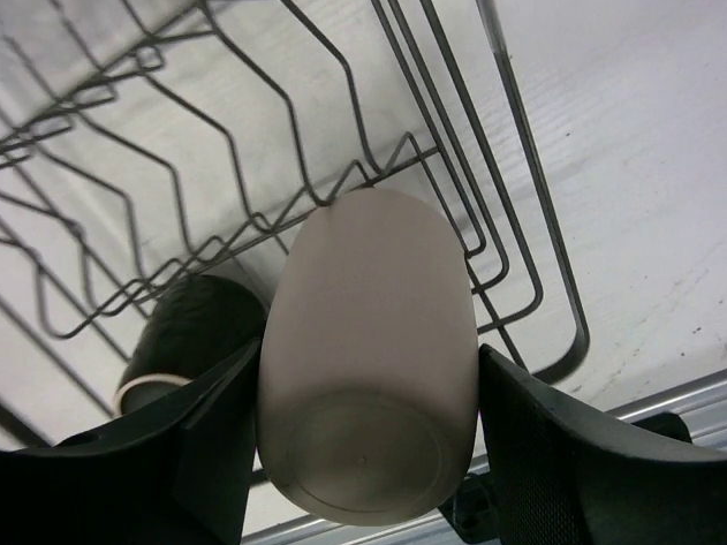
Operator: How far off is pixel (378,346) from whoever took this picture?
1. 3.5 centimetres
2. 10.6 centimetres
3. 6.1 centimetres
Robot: 2
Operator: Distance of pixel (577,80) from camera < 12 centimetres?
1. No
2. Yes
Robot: 1
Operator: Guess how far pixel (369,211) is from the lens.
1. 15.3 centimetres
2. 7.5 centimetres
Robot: 1
